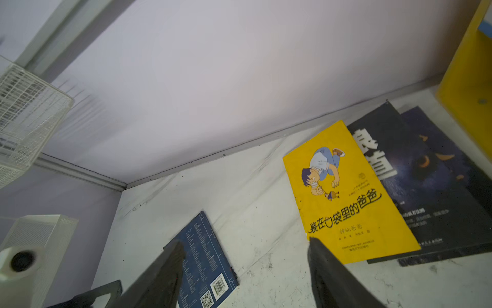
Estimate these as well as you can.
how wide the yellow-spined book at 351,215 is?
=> 14.4 cm
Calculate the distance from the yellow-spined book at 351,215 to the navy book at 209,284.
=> 30.9 cm
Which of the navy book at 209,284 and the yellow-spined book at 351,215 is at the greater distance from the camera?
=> The navy book
